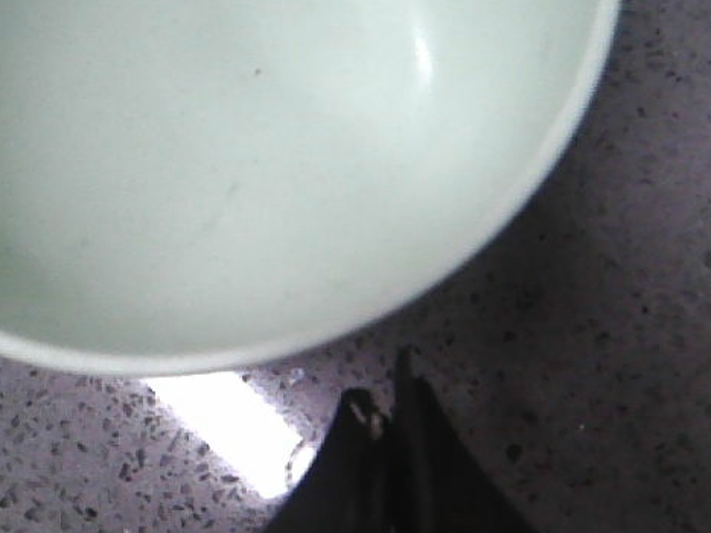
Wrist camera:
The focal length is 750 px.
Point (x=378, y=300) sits 10 cm from the camera.
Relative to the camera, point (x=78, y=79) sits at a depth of 16 cm.
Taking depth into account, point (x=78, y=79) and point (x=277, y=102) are 4 cm apart.
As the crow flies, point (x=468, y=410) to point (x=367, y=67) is 7 cm.
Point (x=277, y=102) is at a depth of 16 cm.
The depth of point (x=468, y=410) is 15 cm.
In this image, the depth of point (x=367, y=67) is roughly 16 cm.
